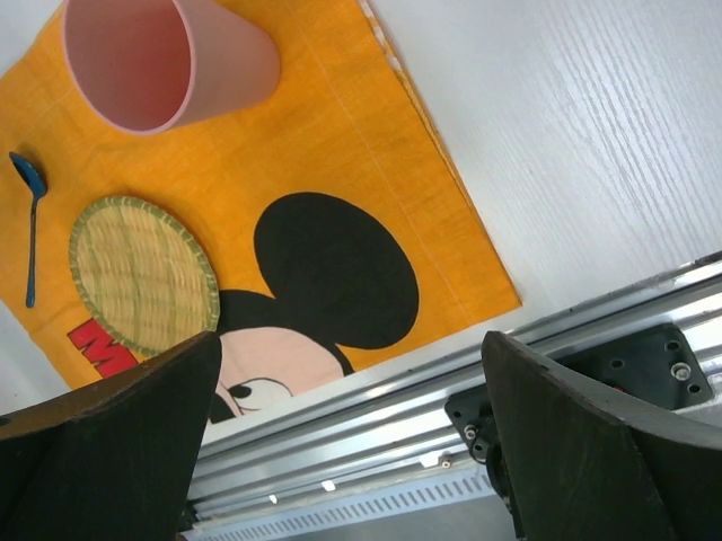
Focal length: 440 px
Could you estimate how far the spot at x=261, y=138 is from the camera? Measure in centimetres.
Around 36.8 centimetres.

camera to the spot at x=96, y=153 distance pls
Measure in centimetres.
Around 42.5 centimetres.

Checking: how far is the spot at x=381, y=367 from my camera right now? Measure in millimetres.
It's 421 millimetres away.

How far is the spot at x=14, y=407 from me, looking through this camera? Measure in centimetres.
64.9 centimetres or so.

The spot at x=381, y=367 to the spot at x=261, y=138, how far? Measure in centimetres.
I'd say 23.4 centimetres.

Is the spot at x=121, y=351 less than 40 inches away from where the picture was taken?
Yes.

